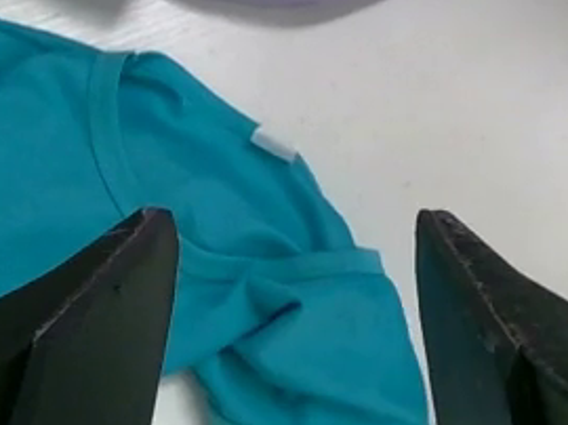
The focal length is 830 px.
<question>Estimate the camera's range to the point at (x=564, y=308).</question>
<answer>9.6 centimeters.</answer>
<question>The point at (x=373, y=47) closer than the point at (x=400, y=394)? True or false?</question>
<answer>False.</answer>
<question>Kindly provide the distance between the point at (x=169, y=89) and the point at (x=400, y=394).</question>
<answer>20.1 centimeters.</answer>
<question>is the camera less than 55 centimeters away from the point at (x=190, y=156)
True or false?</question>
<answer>True.</answer>
